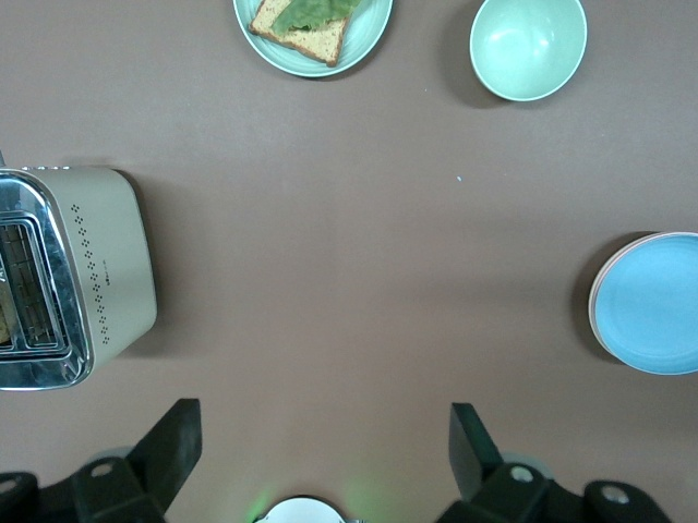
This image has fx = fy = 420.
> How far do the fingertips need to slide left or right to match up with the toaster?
left: 290mm
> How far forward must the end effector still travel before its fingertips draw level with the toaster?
approx. 295mm
